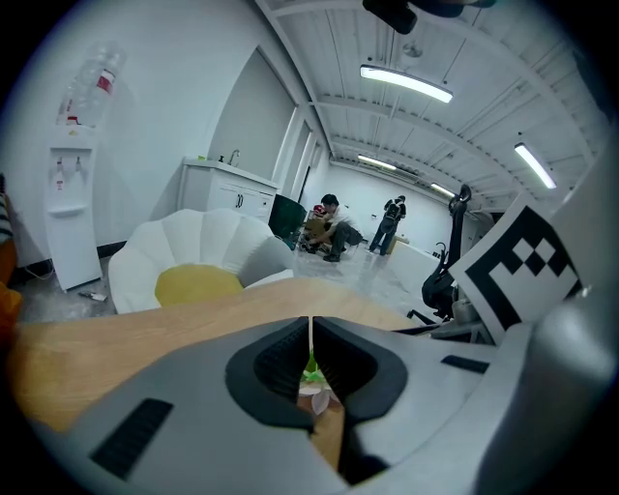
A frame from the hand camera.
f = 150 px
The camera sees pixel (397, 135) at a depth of 251cm.
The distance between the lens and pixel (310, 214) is 377cm.
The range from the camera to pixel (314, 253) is 214cm.
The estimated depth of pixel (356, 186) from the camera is 417cm.
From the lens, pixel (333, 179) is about 429cm away.
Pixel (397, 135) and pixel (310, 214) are 282cm apart.
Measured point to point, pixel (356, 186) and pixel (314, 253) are 315cm apart.
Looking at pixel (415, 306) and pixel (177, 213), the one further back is pixel (415, 306).
